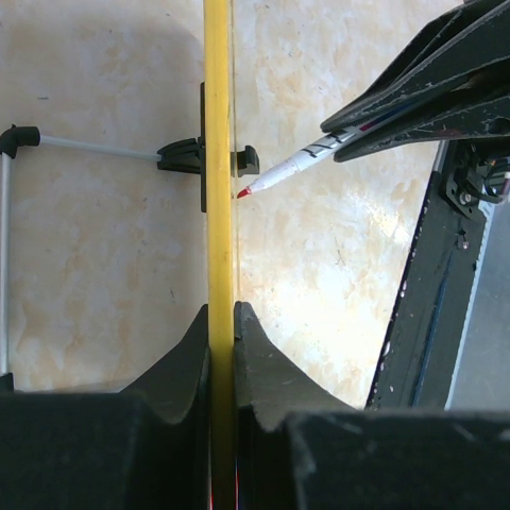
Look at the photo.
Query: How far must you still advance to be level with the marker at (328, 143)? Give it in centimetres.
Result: Roughly 11.3 centimetres.
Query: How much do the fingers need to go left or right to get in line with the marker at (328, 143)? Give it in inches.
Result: Right: 2.1 inches.
